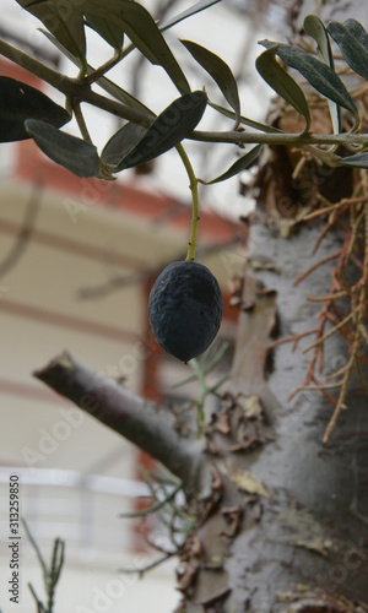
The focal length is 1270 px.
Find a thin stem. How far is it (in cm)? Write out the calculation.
Location: (193, 202)
Edges: (180, 144), (194, 259)
Size in pixels = √((194 − 180)² + (259 − 144)²) = 116 px
True size ≈ 2.8 cm
Depth = focal length × true size ÷ size in pixels = 1270 × 2.8 ÷ 116 = 30.7 cm
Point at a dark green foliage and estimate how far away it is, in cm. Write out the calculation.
Location: (157, 133)
Edges: (104, 159), (206, 101)
Size in pixels = √((206 − 104)² + (159 − 101)²) = 117 px
True size ≈ 2.5 cm
Depth = focal length × true size ÷ size in pixels = 1270 × 2.5 ÷ 117 = 27.1 cm
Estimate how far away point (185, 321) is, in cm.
29.7
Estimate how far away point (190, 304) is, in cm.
30.1
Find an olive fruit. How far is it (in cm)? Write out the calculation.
Location: (185, 309)
Edges: (183, 361), (188, 261)
Size in pixels = √((188 − 183)² + (361 − 261)²) = 100 px
True size ≈ 2.4 cm
Depth = focal length × true size ÷ size in pixels = 1270 × 2.4 ÷ 100 = 30.5 cm
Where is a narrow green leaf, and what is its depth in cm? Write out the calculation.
Location: (324, 57)
Edges: (314, 15), (339, 133)
Size in pixels = √((339 − 314)² + (133 − 15)²) = 121 px
True size ≈ 3.0 cm
Depth = focal length × true size ÷ size in pixels = 1270 × 3.0 ÷ 121 = 31.5 cm
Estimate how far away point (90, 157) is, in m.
0.26
